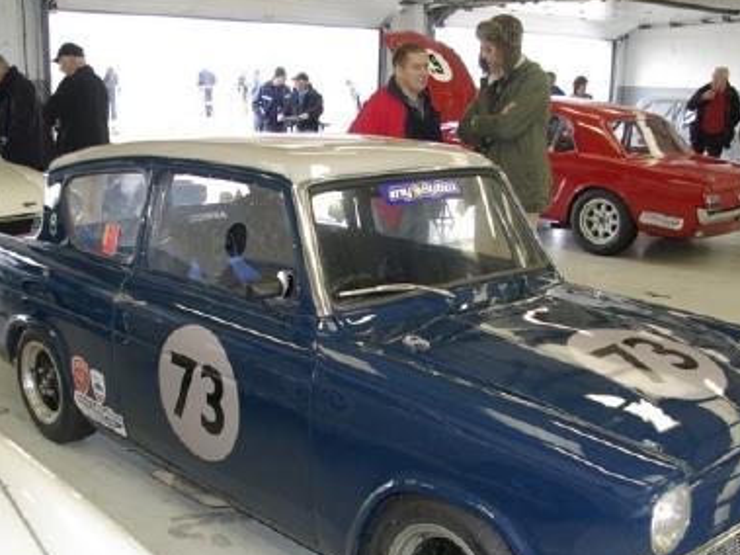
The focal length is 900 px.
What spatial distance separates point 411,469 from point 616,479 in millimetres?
617

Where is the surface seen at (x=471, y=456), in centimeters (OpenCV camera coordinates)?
(28, 49, 244)

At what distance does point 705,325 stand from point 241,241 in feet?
6.04

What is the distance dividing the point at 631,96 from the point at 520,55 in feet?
57.8

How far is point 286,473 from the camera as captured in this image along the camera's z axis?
2999 millimetres

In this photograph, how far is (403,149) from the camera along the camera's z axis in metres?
3.54

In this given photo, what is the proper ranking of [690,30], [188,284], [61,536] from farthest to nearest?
[690,30] → [188,284] → [61,536]

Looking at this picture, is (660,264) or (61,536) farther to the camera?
(660,264)

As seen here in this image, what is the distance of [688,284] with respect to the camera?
8.18 metres

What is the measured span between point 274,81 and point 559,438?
13724mm

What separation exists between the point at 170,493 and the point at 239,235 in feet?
4.27

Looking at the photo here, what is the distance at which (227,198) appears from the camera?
134 inches

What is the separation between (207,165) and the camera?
3471 millimetres

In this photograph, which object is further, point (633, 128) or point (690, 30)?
point (690, 30)

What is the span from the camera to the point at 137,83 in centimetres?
1613

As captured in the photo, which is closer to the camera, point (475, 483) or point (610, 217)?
point (475, 483)

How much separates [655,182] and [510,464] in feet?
23.2

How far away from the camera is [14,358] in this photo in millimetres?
4494

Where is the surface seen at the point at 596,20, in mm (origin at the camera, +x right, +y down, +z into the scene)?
(4981, -5631, 20142)

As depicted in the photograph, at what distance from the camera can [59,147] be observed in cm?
808

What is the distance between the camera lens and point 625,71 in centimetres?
2178

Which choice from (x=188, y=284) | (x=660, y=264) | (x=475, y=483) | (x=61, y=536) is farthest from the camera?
(x=660, y=264)

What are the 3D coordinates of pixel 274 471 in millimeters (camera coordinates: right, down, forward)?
(-328, 666, 3044)
